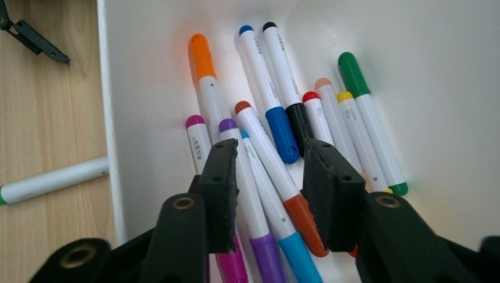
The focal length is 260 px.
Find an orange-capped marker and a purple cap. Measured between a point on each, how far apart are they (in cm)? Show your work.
Orange-capped marker: pixel (296, 204), depth ≈ 18.9 cm
Purple cap: pixel (264, 247), depth ≈ 18.2 cm
Difference across the image ≈ 3.7 cm
Depth difference = 18.9 - 18.2 = 0.7 cm
Total distance = √(difference across the image² + depth difference²) = √(3.7² + 0.7²) = 3.8 cm
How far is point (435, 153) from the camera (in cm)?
18.2
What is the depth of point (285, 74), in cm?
22.8
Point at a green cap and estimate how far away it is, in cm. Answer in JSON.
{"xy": [352, 73], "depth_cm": 22.7}
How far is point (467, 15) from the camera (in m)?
0.146
